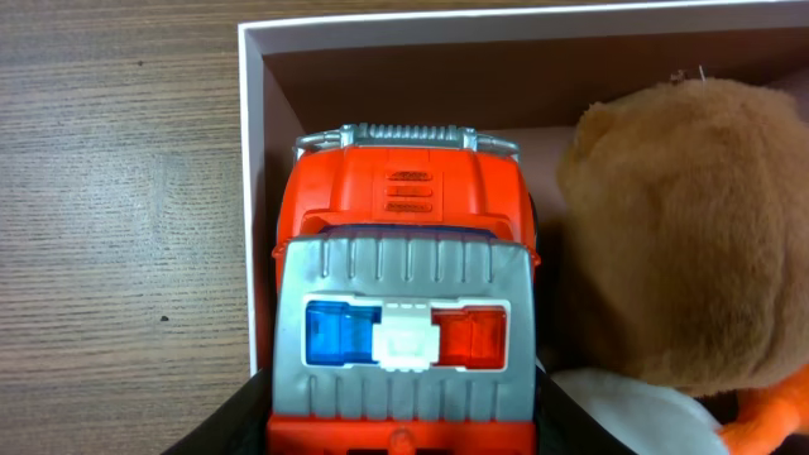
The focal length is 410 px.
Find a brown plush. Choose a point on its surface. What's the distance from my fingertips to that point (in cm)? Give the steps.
Where the fingertips would meet: at (402, 374), depth: about 9.5 cm
Brown plush: at (684, 175), depth: about 11.7 cm
Ahead = object depth - fingertip depth = 11.7 - 9.5 = 2.2 cm
Right of the fingertips: about 8.1 cm
Down from the fingertips: about -4.9 cm
Distance = sqrt(ahead^2 + right^2 + down^2) = sqrt(2.2^2 + 8.1^2 + (-4.9)^2) = 9.7 cm
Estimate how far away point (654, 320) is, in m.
0.122
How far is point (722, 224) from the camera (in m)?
0.112
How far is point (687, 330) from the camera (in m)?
0.117
